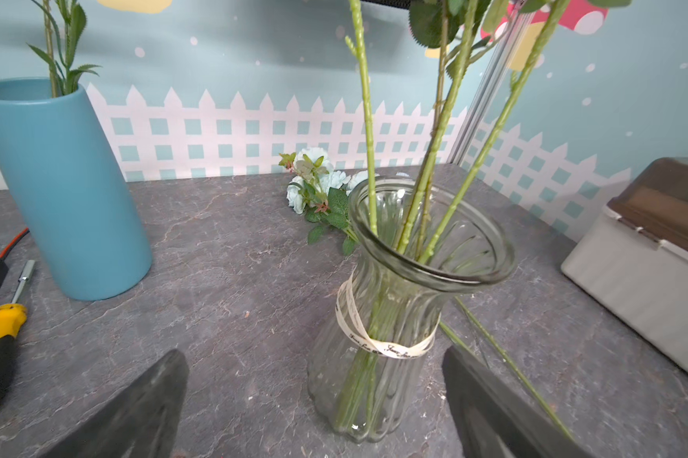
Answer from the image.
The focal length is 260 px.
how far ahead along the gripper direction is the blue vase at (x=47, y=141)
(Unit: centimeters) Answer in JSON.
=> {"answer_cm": 15.6}
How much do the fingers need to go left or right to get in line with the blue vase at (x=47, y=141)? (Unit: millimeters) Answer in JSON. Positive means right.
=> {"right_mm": -219}
